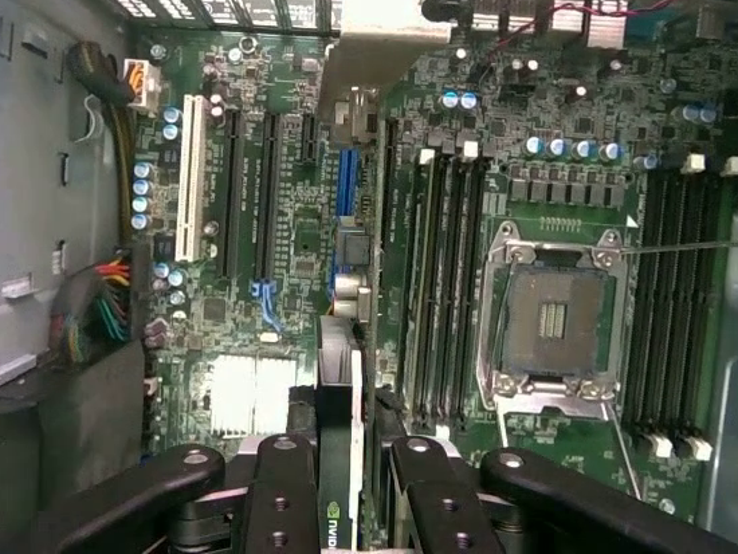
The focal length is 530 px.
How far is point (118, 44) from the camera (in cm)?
27.2
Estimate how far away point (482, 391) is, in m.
0.285
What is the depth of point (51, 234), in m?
0.224
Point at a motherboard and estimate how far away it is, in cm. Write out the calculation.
Pixel: (530, 175)
Edge pixels: (134, 214), (723, 280)
Size in pixels = √((723 - 134)² + (280 - 214)²) = 593 px
Actual size ≈ 31.6 cm
Depth = focal length × actual size / size in pixels = 530 × 31.6 / 593 = 28.2 cm
